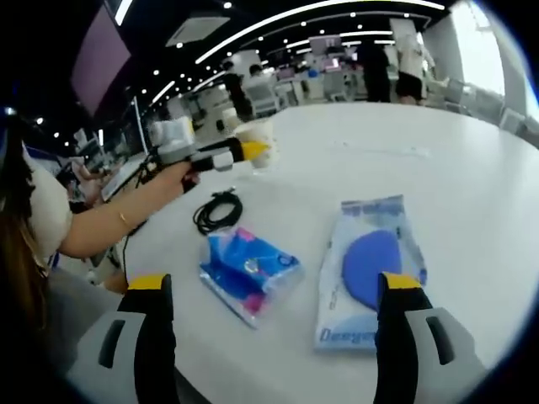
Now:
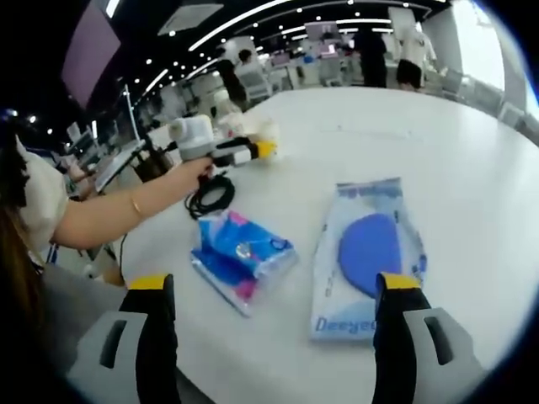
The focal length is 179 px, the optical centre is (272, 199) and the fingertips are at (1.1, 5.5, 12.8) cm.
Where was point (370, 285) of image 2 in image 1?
[371, 298]
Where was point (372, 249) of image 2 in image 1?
[375, 264]
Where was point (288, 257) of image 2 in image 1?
[295, 273]
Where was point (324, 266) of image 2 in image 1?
[329, 281]
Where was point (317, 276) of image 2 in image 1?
[322, 290]
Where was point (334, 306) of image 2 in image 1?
[338, 318]
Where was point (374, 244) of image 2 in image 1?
[376, 259]
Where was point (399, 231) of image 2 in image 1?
[401, 247]
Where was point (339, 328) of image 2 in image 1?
[342, 338]
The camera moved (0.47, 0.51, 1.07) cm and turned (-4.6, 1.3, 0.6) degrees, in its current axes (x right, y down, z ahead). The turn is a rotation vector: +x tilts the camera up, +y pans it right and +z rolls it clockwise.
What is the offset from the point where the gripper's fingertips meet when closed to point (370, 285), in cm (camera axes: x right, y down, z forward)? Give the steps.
In image 1: (371, 298)
Lens distortion: too large to triangulate
Depth ≈ 13.9 cm
Right of the camera ≈ 9.4 cm
Down from the camera ≈ 8.4 cm
Offset = (right, down, depth) − fingertips = (9.4, 8.4, 13.9) − (1.1, 5.5, 12.8) = (8.3, 2.9, 1.1) cm
Between the fingers? no
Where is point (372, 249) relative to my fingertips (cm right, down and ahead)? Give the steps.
In image 1: (375, 264)
Lens distortion: too large to triangulate
Depth ≈ 16.7 cm
Right of the camera ≈ 10.8 cm
Down from the camera ≈ 5.5 cm
Offset = (right, down, depth) − fingertips = (10.8, 5.5, 16.7) − (1.1, 5.5, 12.8) = (9.7, 0.0, 3.9) cm
Between the fingers? no
